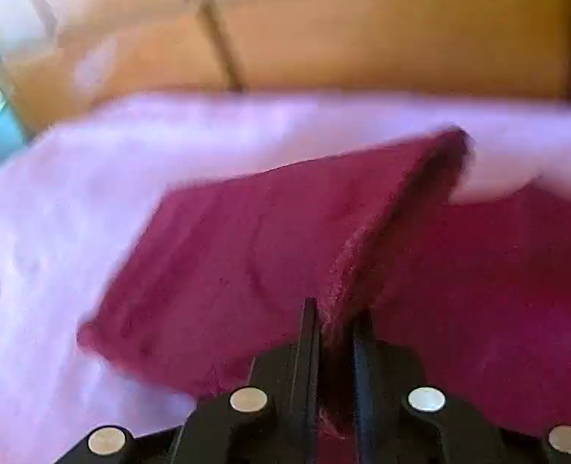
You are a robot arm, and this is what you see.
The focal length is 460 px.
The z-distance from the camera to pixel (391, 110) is 37.9 centimetres.
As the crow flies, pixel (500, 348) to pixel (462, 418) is 15.1 centimetres.
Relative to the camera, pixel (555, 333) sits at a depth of 19.1 centimetres.
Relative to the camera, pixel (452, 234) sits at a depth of 25.4 centimetres.
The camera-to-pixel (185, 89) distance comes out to 58.4 centimetres.
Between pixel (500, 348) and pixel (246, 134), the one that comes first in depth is pixel (500, 348).
